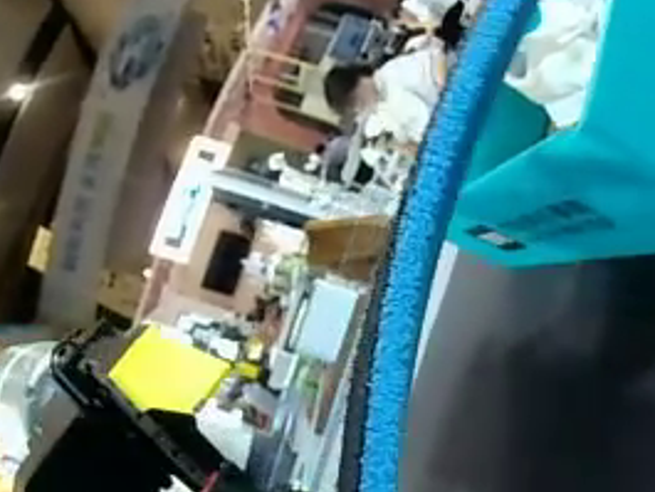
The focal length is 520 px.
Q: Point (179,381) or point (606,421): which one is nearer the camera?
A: point (179,381)
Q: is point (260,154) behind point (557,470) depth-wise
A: yes
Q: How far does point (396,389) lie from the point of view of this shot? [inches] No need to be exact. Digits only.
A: 3
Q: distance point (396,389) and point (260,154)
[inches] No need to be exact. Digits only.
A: 271
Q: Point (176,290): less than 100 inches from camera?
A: no
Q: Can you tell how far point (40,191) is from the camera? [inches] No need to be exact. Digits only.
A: 265
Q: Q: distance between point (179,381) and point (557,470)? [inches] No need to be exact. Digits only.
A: 13
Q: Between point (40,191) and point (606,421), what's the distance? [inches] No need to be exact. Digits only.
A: 307
